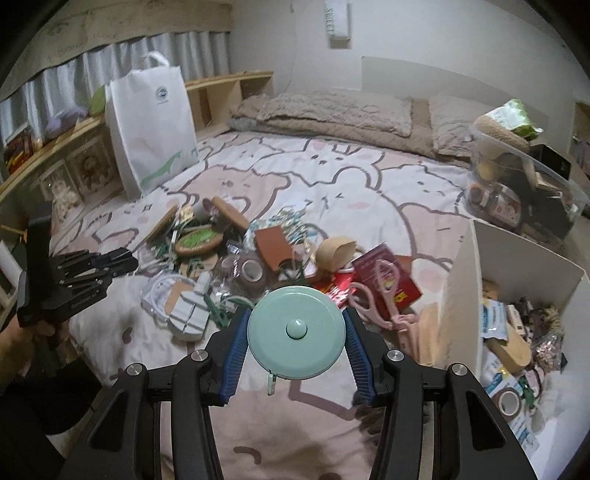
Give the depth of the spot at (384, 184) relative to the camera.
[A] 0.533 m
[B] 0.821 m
A
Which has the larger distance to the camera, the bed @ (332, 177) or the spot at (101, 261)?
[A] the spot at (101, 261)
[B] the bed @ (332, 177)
B
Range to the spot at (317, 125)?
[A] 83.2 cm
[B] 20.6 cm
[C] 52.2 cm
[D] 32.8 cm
A
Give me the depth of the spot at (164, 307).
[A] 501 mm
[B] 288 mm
B
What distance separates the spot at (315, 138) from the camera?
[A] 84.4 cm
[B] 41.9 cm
A
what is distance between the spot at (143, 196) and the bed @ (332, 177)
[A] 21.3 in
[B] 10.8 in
A
